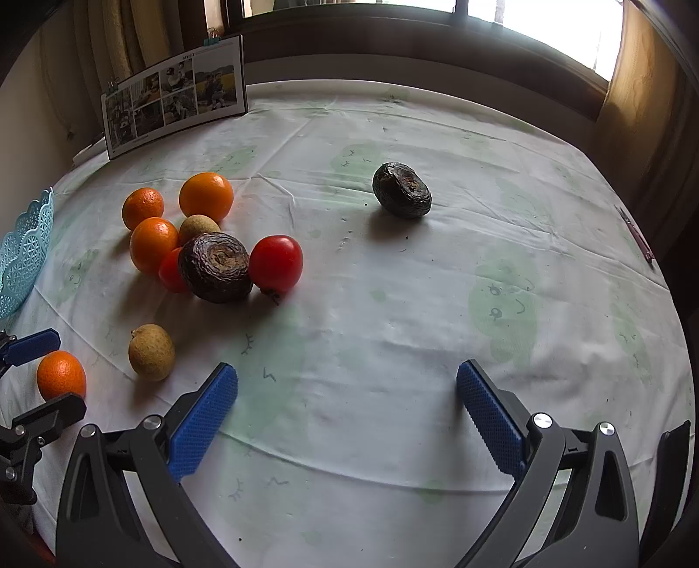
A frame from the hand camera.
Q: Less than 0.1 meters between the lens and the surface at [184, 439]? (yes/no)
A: yes
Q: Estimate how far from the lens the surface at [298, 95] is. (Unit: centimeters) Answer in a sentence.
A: The camera is separated from the surface at [298, 95] by 35.7 centimeters.
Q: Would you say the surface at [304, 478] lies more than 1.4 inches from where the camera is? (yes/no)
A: yes
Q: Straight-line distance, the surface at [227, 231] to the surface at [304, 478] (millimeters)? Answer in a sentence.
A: The direct distance between the surface at [227, 231] and the surface at [304, 478] works out to 155 millimeters.
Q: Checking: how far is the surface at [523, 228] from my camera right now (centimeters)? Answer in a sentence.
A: The distance from the camera to the surface at [523, 228] is 17.0 centimeters.
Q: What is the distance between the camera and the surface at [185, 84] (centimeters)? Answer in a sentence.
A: The camera sees the surface at [185, 84] at a depth of 27.6 centimeters.
